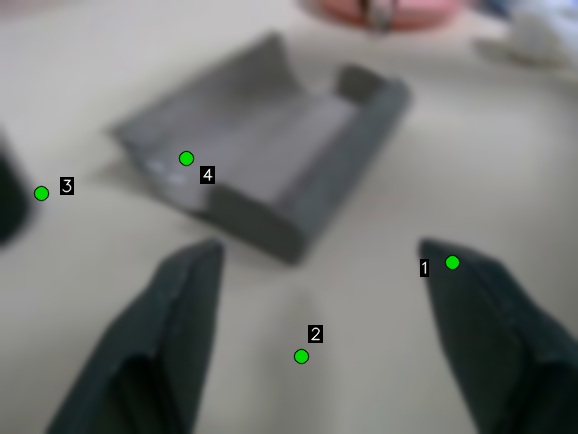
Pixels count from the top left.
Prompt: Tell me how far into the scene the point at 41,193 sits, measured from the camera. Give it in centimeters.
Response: 17.8 cm.

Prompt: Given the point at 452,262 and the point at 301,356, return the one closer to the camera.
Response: The point at 452,262.

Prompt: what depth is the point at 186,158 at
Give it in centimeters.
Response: 19.7 cm.

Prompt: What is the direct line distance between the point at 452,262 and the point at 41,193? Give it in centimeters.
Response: 19.0 cm.

